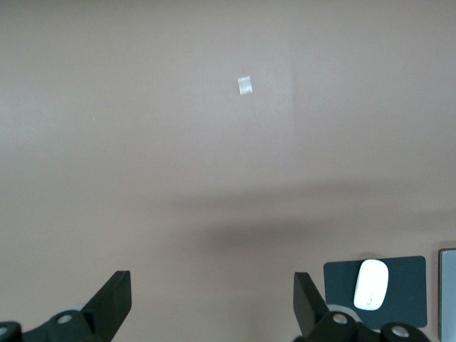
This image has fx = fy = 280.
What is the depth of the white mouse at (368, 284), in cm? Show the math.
True size ≈ 6.1 cm
Edge pixels: (357, 282), (387, 288)
Size in the image = √((387 - 357)² + (288 - 282)²) = 31 px
Distance from the camera = focal length · true size / size in the image = 280 · 6.1 / 31 = 55.1 cm
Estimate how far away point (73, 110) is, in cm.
57.6
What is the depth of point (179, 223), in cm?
59.3
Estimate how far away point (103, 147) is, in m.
0.582
